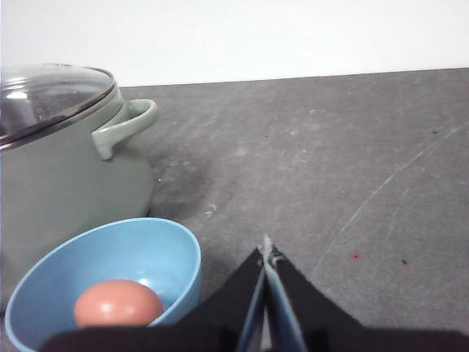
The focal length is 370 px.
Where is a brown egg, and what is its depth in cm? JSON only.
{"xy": [119, 305], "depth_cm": 24.3}
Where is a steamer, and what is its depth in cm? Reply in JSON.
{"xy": [66, 170], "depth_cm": 26.8}
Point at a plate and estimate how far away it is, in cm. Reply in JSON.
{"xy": [164, 251], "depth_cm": 28.7}
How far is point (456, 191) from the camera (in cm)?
36.7
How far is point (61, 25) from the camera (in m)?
0.823
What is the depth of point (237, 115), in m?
0.628
